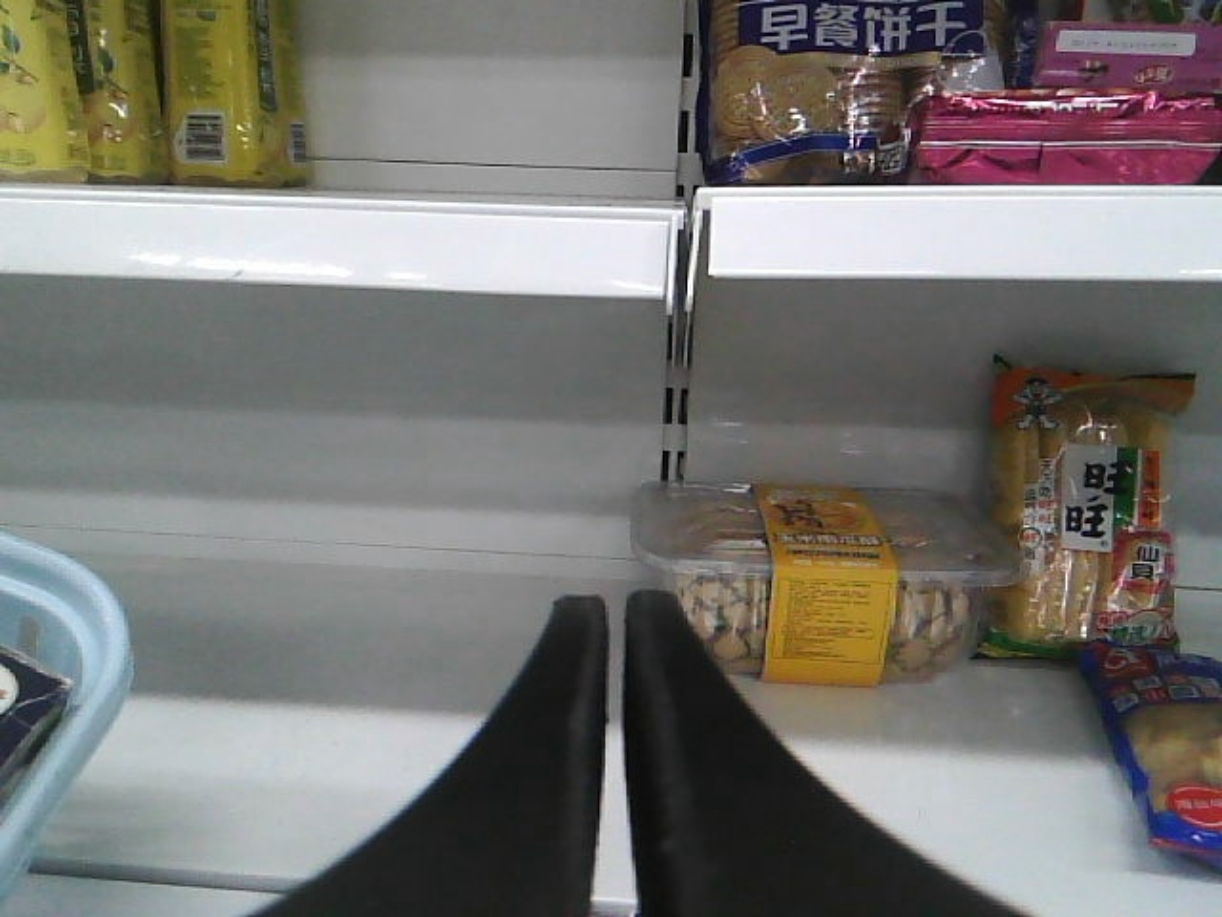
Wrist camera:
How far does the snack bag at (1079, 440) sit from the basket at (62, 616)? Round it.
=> ~0.59 meters
